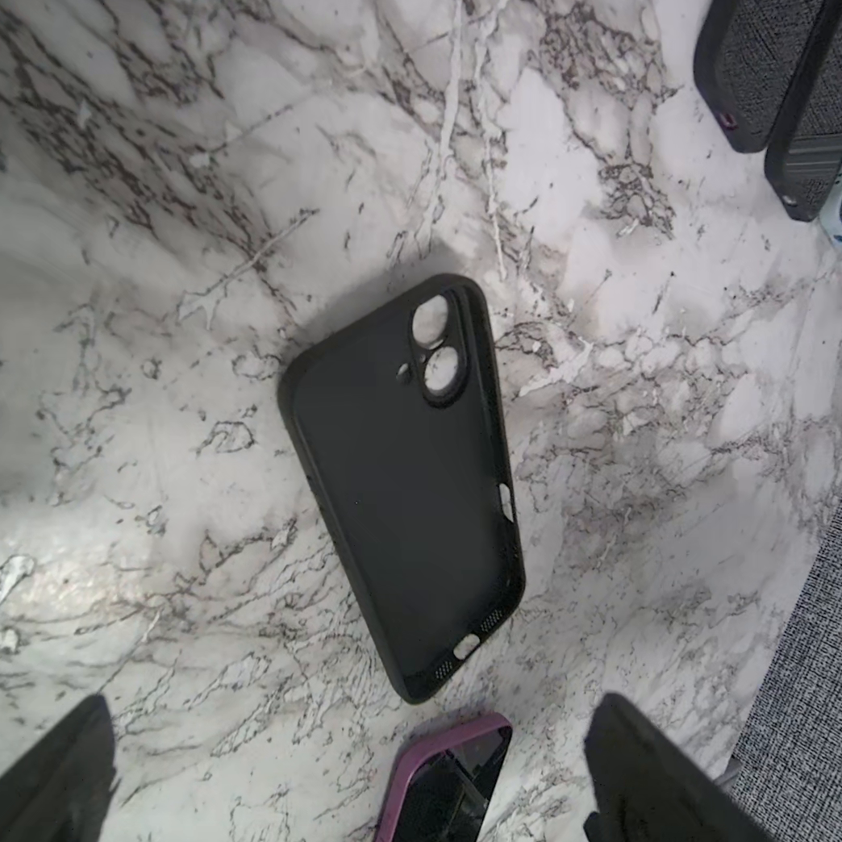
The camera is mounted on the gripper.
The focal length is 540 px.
distance from camera to the purple-edged phone?
0.248 m
Identify whether the end effector should move up or down in the wrist image to point at the purple-edged phone.
down
Looking down from my wrist, is the purple-edged phone off to my left? True or false?
false
lateral offset of the black phone case at pixel x=402, y=455 from the gripper fingers?
right 0.022 m
Would the gripper still be short of the black phone case at pixel x=402, y=455 after advancing 0.057 m in the direction it points? True or false?
true
